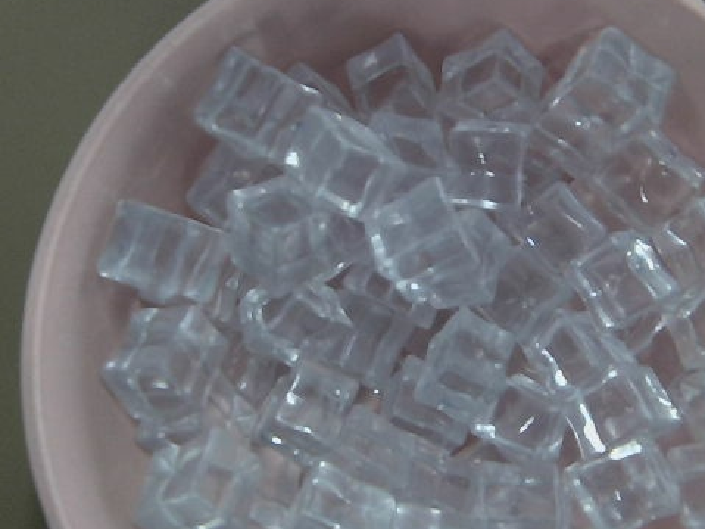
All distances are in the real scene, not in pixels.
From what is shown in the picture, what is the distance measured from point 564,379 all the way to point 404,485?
55mm

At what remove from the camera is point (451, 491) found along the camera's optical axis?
193 mm

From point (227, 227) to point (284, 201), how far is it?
0.017m

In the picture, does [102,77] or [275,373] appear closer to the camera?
[275,373]

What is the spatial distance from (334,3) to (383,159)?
0.041 m

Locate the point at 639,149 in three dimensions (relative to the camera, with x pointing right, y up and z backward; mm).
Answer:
(81, 32, -187)

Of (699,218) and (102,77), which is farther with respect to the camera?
(102,77)

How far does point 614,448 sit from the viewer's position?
7.46 inches

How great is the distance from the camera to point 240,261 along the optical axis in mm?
184

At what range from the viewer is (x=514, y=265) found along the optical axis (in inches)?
7.87

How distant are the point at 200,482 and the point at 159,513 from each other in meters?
0.012

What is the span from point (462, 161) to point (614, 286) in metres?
0.057

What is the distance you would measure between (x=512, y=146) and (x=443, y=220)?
0.033m

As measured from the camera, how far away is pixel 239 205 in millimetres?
180

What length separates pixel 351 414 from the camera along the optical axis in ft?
0.645

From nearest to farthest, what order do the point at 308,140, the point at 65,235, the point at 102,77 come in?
the point at 65,235 < the point at 308,140 < the point at 102,77

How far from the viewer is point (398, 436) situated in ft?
0.642

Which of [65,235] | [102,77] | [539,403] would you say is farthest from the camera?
[102,77]

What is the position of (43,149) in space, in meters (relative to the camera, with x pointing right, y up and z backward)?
(-0.110, 0.041, -0.249)

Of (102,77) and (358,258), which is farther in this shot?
(102,77)

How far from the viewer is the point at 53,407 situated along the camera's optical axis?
0.497 feet

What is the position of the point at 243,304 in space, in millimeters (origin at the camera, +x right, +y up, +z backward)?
(-30, -11, -188)

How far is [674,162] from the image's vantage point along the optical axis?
0.612ft
